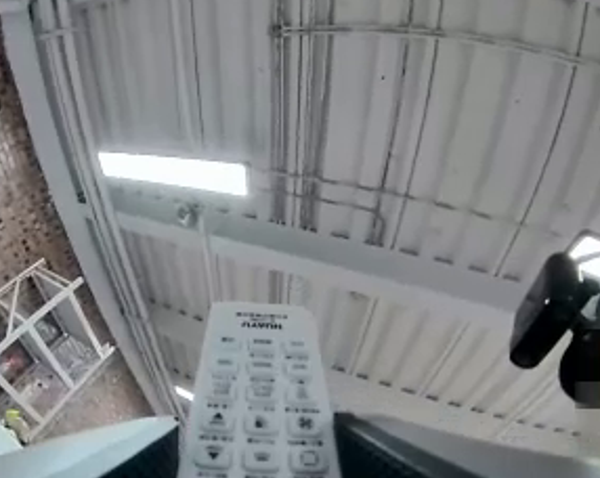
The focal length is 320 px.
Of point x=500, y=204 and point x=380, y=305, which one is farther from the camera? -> point x=380, y=305
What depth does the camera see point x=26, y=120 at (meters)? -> 1.95
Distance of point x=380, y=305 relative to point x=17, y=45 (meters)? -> 3.59
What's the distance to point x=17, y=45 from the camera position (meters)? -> 1.68
